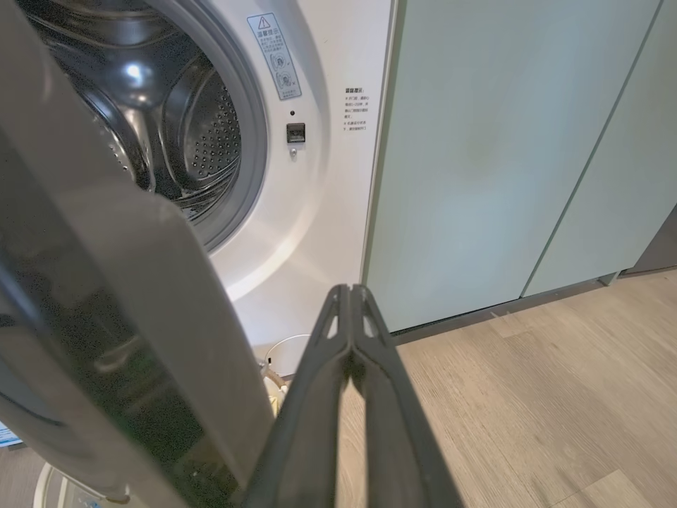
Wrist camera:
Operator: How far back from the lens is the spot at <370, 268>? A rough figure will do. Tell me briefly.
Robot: It's about 0.55 metres away.
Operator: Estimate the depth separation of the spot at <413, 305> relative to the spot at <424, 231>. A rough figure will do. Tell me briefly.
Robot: Just about 0.12 metres.
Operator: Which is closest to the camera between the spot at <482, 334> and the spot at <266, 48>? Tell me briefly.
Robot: The spot at <266, 48>, I think.
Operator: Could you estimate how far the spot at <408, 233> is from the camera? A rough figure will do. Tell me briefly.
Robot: The camera is 0.53 metres from the spot at <408, 233>.
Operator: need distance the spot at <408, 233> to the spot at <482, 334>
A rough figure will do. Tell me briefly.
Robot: It's about 0.43 metres.
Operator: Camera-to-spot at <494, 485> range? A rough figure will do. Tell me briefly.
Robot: About 0.55 metres.
